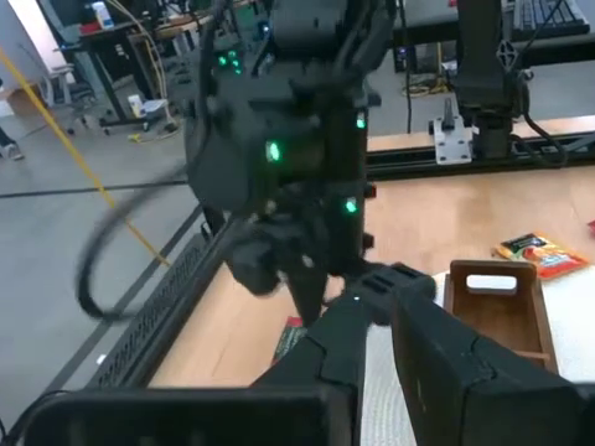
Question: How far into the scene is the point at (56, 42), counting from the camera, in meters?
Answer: The depth is 3.945 m.

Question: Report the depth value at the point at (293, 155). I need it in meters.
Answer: Roughly 0.238 m.

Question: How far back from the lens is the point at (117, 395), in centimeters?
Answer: The point at (117, 395) sits about 3.7 cm away.

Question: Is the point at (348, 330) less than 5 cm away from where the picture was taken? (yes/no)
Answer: no

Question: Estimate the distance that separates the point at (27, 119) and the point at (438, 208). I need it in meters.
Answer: Close to 5.686 m.

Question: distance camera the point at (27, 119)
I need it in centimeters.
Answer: I'd estimate 497.9 cm.

